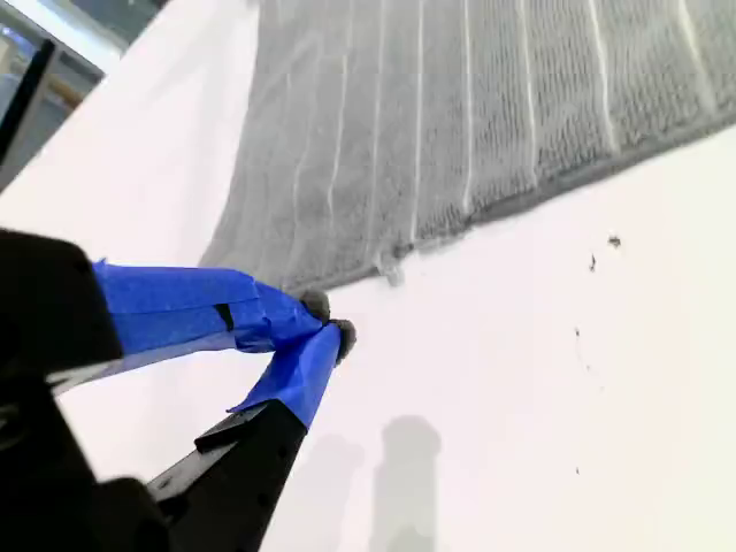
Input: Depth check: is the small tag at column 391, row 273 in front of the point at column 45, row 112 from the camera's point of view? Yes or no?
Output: Yes
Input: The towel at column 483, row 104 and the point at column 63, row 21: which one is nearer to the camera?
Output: towel at column 483, row 104
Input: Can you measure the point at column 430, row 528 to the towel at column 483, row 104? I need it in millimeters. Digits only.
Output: 149
